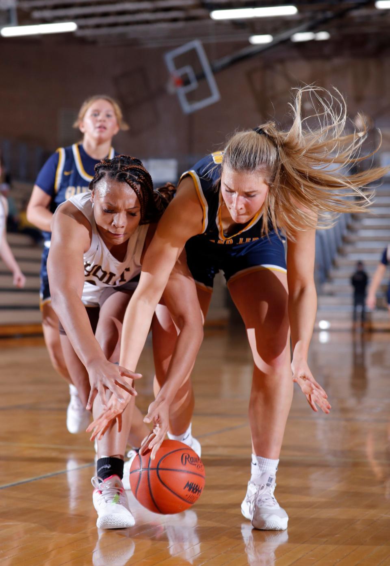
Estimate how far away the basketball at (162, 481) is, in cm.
234.0
